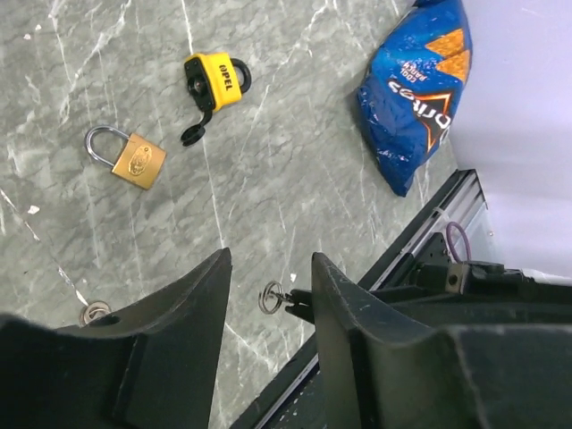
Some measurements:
<question>Identify the one closer to the camera: the brass padlock at (130,158) or the spot at (348,128). Reply in plain English.</question>
<answer>It's the brass padlock at (130,158).</answer>
<question>What is the depth separation between the spot at (33,243) and the spot at (215,27), the farther of the two? Reply in plain English.</question>
<answer>by 9.6 centimeters</answer>
<question>Tell me how far into the scene the yellow padlock at (215,83) sits, measured from the camera. Reply in plain English.</question>
<answer>30.3 centimeters or so.</answer>
<question>Please report the distance between the lens and the spot at (232,165). Reply in plain English.</question>
<answer>34.3 centimeters, roughly.</answer>
<question>Taking depth into account, what's the distance between the spot at (272,55) and the yellow padlock at (215,83)? Reply in plain English.</question>
<answer>approx 10.7 centimeters</answer>
<question>Which is closer: the spot at (272,55), the spot at (205,87)? Reply in plain English.</question>
<answer>The spot at (205,87) is in front.</answer>
<question>The spot at (47,348): less than 9.6 centimeters from camera?</question>
<answer>yes</answer>
